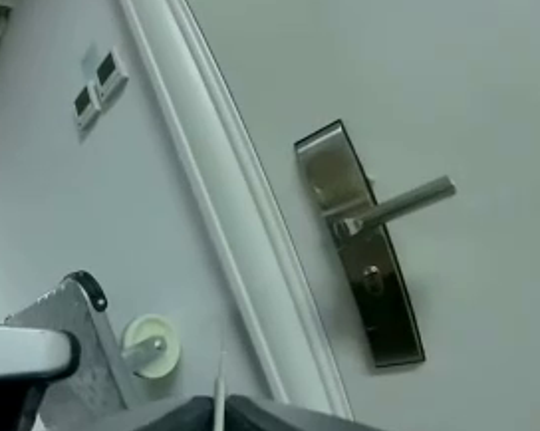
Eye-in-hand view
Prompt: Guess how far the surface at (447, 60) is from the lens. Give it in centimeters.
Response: Maybe 32.3 centimeters.

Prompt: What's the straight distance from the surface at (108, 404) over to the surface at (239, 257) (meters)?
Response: Roughly 0.325 meters in a straight line.

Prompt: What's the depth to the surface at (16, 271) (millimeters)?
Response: Somewhere near 998 millimeters.

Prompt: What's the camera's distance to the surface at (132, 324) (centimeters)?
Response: The depth is 48.7 centimeters.

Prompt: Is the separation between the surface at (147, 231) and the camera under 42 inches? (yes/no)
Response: yes

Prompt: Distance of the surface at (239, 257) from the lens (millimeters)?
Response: Depth: 448 millimeters.

